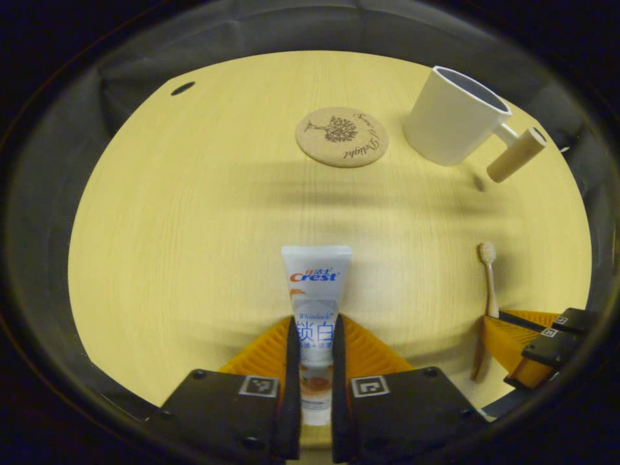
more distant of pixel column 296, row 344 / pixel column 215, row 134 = pixel column 215, row 134
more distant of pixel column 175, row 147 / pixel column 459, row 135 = pixel column 175, row 147
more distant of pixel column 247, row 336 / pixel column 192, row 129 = pixel column 192, row 129
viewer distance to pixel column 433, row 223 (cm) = 15.5
